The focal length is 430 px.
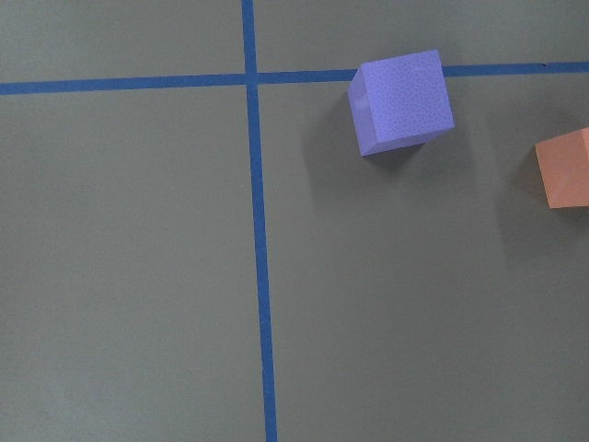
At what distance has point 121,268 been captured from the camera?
367 mm

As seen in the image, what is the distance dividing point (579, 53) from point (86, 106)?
446 mm

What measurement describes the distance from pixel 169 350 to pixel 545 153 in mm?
370

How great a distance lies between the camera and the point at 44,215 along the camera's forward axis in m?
0.365

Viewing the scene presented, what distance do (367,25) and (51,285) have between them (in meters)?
0.357

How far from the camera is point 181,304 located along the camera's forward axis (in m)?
0.369

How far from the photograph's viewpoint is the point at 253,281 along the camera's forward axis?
373mm

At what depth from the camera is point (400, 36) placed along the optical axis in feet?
1.254

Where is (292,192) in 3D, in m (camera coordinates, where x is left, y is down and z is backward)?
(0.002, -0.026, -0.376)

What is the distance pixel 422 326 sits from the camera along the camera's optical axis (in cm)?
38.0

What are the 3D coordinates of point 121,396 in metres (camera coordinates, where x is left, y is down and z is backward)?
(0.148, 0.148, -0.365)

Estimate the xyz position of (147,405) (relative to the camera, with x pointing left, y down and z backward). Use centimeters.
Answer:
(12.6, 15.7, -36.6)

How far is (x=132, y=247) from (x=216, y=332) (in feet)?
0.341

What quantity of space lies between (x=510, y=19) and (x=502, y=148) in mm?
118

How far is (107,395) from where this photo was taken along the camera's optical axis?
0.364 meters

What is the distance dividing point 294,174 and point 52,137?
210 millimetres

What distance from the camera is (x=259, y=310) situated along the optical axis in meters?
0.373

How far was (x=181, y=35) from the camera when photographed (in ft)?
1.221
